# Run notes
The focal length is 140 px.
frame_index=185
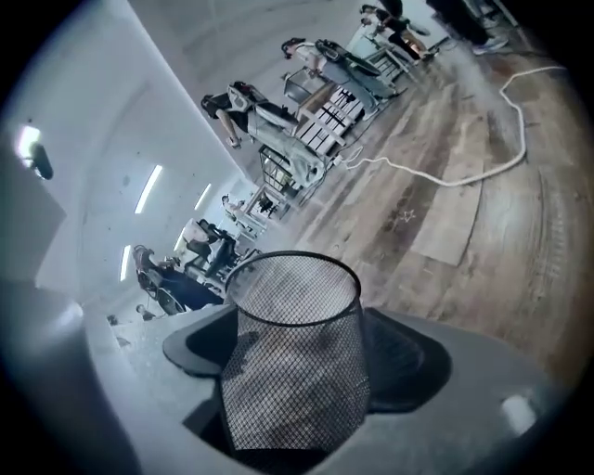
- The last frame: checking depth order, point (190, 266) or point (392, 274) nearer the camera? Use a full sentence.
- Out of point (190, 266) and point (392, 274), closest to the camera is point (392, 274).
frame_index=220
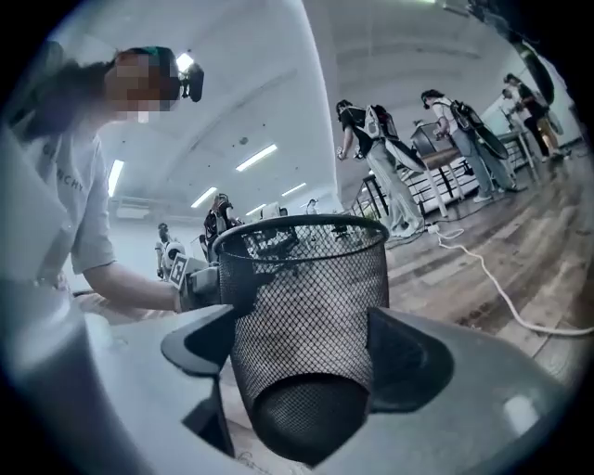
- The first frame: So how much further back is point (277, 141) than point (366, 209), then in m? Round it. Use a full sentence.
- Relative to point (366, 209), point (277, 141) is further back by 0.87 metres.
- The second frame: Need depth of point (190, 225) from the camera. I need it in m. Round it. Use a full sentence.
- The camera is separated from point (190, 225) by 4.83 metres.
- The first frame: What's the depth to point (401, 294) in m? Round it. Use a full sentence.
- The estimated depth of point (401, 294) from the camera is 0.19 metres.
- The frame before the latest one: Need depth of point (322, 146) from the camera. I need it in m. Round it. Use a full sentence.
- Measured from the camera, point (322, 146) is 2.38 metres away.
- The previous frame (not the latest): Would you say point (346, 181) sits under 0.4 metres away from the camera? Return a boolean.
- False
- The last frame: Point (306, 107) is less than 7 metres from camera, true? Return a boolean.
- True
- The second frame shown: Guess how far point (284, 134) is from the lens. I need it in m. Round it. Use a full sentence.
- Judging by eye, point (284, 134) is 3.75 metres from the camera.
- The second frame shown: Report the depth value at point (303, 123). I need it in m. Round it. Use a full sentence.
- The camera is separated from point (303, 123) by 3.49 metres.
